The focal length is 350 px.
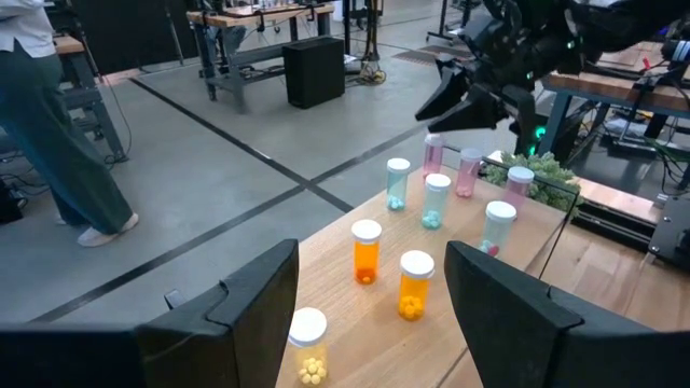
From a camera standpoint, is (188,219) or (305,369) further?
(188,219)

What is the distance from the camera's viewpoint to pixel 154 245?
1.83m

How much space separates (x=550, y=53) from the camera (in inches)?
14.88

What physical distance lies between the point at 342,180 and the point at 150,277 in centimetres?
123.0

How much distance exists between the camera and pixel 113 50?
12.556ft

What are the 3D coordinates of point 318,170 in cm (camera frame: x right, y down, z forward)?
(-19.9, -18.1, 243.4)

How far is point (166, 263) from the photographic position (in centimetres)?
172.2

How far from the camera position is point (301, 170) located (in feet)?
7.99

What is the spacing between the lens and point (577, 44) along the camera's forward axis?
1.224 feet

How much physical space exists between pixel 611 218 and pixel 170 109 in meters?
3.68

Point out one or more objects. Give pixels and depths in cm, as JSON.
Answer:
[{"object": "yellow bottle", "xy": [307, 345], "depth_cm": 21.9}, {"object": "pink bottles", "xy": [433, 156], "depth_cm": 47.6}]

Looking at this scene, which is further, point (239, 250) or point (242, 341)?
point (239, 250)

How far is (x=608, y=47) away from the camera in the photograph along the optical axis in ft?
1.23

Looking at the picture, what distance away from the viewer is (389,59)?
15.597ft

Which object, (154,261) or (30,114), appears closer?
(30,114)

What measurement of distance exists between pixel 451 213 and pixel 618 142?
2373 mm

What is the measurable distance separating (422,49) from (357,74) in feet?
5.33

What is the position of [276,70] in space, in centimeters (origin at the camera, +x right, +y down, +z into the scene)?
(-72.2, -129.0, 356.0)
